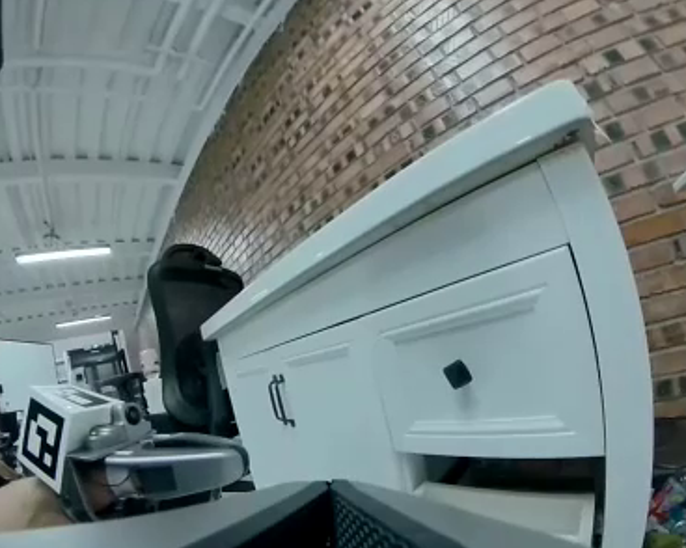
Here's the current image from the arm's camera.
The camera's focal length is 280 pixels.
**Calculate the distance from the surface at (353, 340) to the surface at (265, 131). Report lengths in cm. Tell me briefly.**
Roughly 147.8 cm in a straight line.

**Not the pixel distance, the real one: how far is the surface at (429, 291) from the surface at (489, 437) in cm? Answer in a sentence.**
The distance is about 19.5 cm.

**If you stretched a string from the surface at (545, 334) straight to the surface at (353, 133), how long would it be in cm? Tell me briefly.**
roughly 103.3 cm

**From the viewpoint of this shot, is the surface at (265, 131) under 100 cm away?**
No

**whats closer to the camera the surface at (429, 291) or the surface at (353, 340)
Answer in a sentence.**
The surface at (429, 291) sits closer.

**Figure out whether the surface at (353, 133) or the surface at (209, 230) is nearer the camera. Answer in a sentence.**
The surface at (353, 133) is nearer.

**The surface at (489, 437) is how far from the camera in cm? Tell me briefly.**
Looks like 27.8 cm.

